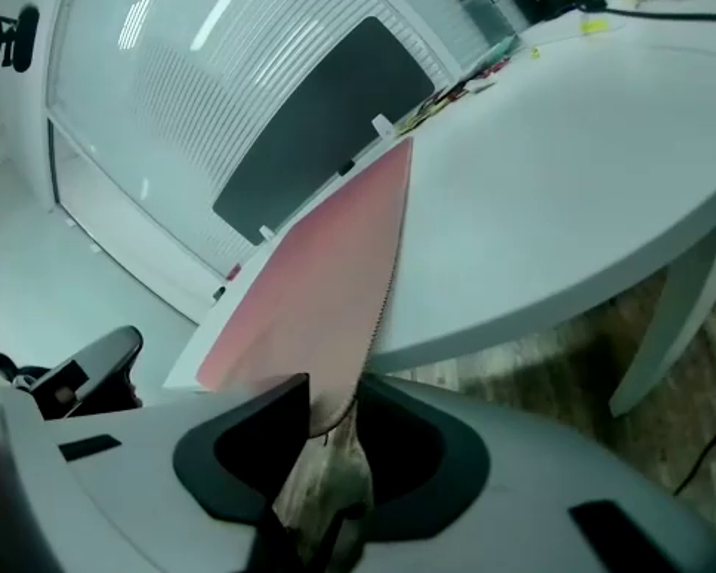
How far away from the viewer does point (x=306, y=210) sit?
62.1 cm from the camera.

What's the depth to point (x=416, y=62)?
Maybe 36.2 cm.

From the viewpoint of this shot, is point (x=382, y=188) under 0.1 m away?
No.

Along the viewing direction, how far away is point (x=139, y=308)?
Roughly 133.4 cm from the viewpoint.

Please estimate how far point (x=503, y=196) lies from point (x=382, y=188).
Close to 14.5 cm.

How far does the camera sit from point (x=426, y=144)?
27.3 cm, roughly.

